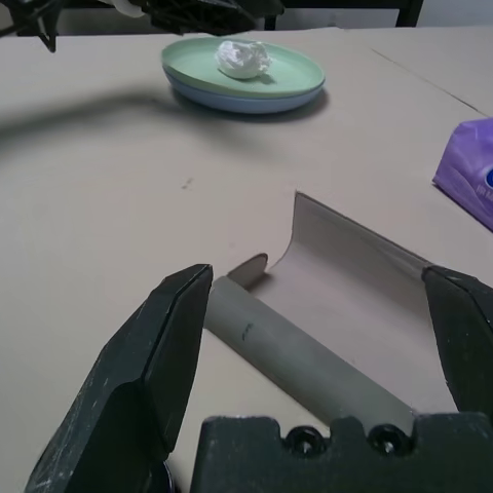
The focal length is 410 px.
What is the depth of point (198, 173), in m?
0.342
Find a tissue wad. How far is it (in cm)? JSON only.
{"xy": [240, 59], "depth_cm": 45.3}
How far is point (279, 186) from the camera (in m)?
0.340
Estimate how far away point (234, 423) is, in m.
0.063
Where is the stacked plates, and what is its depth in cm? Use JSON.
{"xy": [242, 79], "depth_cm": 47.4}
